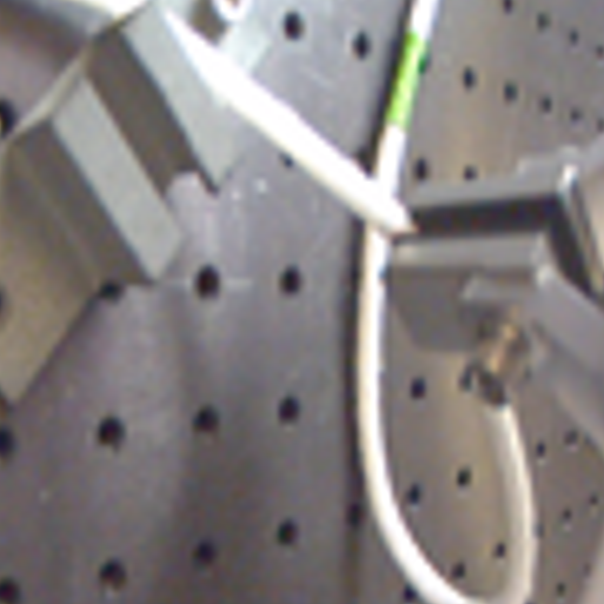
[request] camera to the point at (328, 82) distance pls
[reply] Looks like 0.181 m.
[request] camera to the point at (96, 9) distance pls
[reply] Looks like 0.130 m.
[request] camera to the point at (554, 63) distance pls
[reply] Looks like 0.255 m.
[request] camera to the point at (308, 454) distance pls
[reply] Looks like 0.182 m.
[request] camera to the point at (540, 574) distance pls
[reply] Looks like 0.264 m.
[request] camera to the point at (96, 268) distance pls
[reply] Looks like 0.134 m.
